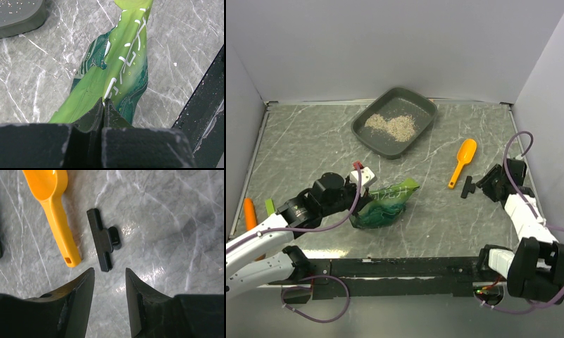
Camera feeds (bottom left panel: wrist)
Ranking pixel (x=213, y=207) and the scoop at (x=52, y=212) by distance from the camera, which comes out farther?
scoop at (x=52, y=212)
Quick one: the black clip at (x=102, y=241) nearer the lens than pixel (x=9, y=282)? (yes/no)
Yes
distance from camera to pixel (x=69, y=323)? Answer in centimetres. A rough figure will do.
7
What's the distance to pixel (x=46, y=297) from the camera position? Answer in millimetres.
70
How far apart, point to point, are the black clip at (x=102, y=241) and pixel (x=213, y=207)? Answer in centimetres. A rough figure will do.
14
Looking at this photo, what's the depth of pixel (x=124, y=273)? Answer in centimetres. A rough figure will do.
22
